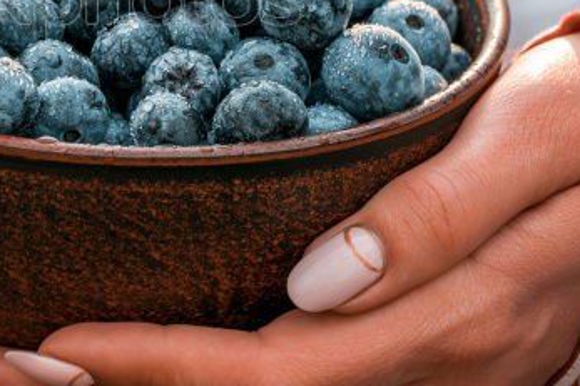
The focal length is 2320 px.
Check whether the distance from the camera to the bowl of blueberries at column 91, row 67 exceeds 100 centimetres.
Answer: No.
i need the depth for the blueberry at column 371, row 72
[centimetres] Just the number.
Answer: 44.7
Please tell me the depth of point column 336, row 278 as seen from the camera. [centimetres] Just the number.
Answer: 44.3
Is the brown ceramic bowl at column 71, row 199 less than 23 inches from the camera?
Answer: Yes.
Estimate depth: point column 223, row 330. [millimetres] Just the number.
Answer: 455
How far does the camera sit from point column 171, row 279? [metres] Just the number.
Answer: 0.446
